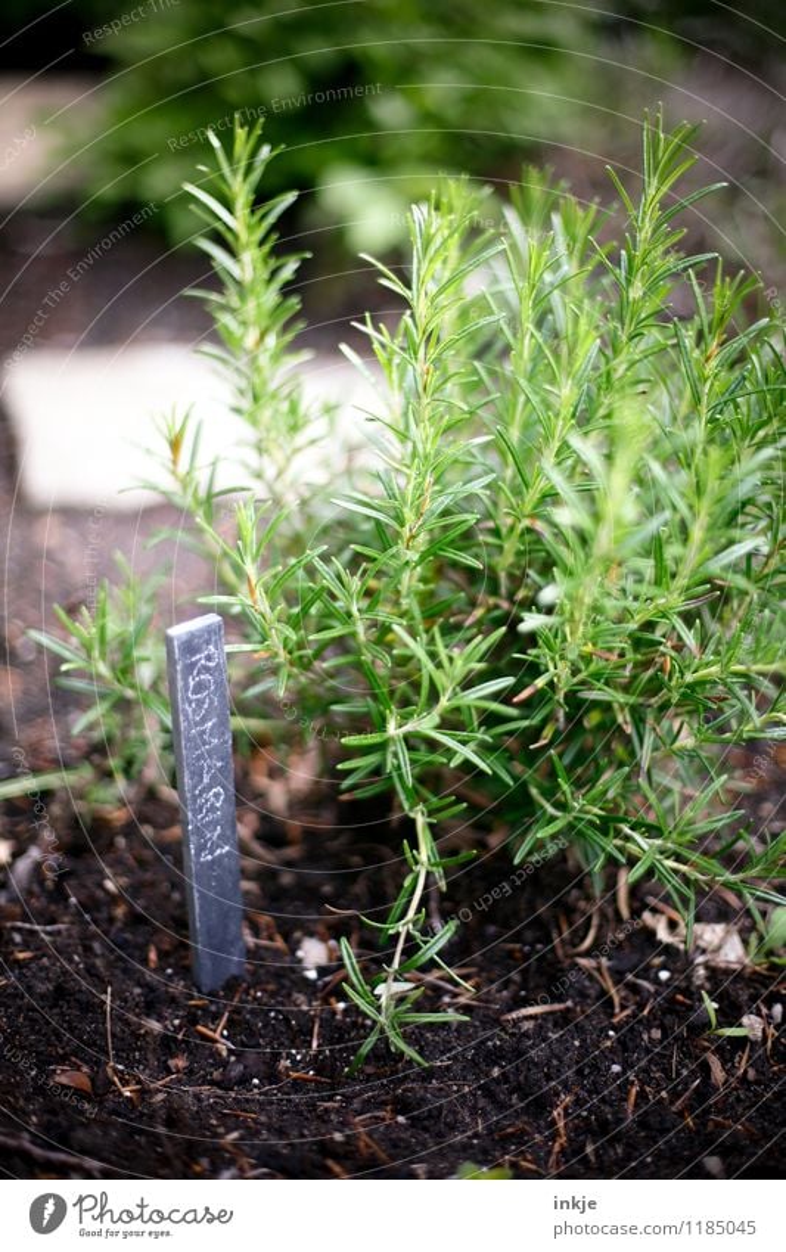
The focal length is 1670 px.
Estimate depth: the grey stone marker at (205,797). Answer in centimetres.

51.9 cm

